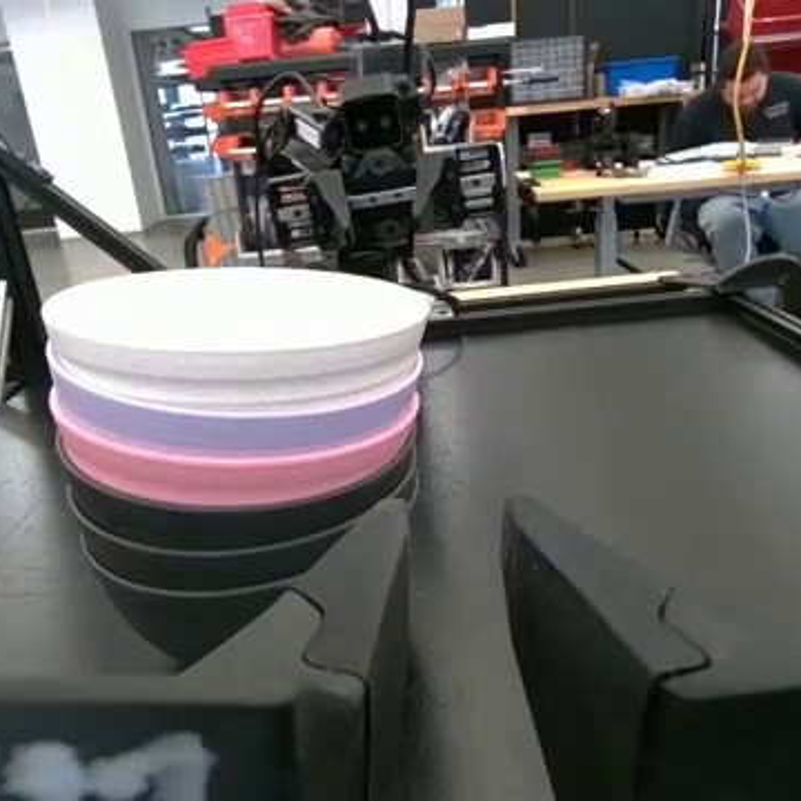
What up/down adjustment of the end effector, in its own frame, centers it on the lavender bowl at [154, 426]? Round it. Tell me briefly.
Move 3 centimetres down.
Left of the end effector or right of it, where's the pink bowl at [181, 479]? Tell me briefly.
Hmm, left.
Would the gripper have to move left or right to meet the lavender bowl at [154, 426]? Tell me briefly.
Should be left.
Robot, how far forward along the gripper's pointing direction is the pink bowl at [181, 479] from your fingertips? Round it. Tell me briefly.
13 centimetres forward.
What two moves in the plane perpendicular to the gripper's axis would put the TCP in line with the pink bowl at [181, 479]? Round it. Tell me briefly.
Move 8 centimetres left and 5 centimetres down.
